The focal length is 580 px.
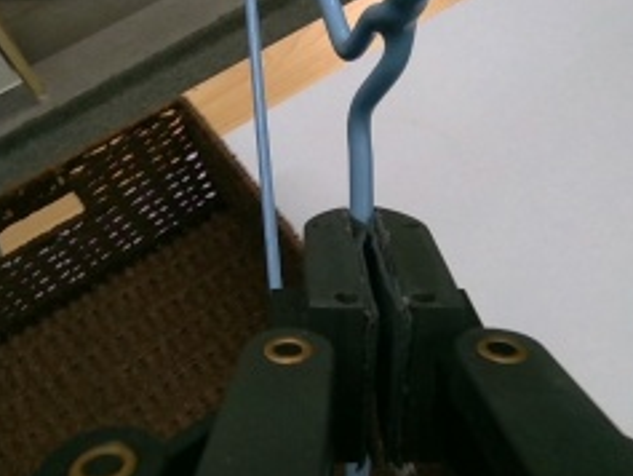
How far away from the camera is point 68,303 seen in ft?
1.433

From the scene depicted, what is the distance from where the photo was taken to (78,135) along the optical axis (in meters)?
1.420

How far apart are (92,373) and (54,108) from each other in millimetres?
1210

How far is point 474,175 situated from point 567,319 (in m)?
0.132

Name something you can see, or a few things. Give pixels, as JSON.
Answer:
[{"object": "wire", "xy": [364, 159]}]

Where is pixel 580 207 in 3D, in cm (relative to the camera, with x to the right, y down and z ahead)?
(19.5, -2.3, 43.2)

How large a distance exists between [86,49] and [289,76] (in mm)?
1182

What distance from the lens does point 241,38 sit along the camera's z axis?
1527mm

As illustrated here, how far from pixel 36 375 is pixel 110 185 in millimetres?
148

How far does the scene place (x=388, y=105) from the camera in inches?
19.97

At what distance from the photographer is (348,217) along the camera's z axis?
11.6cm

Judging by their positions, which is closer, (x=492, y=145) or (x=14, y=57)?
(x=492, y=145)

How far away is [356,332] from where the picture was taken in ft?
0.265

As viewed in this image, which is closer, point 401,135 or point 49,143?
point 401,135

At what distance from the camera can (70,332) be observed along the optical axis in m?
0.423

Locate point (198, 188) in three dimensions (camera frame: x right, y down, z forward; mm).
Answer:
(-90, -38, 443)

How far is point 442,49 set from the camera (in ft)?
1.757

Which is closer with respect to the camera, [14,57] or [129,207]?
[129,207]
